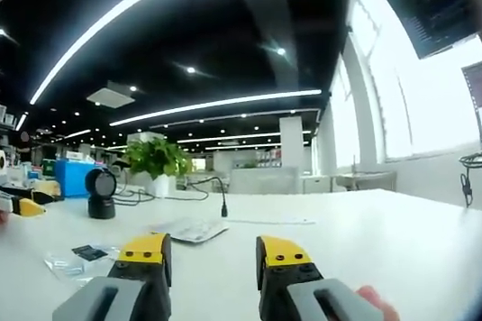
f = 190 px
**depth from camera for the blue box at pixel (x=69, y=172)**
Approx. 58.2 centimetres

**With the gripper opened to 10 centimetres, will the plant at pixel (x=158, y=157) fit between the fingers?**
No

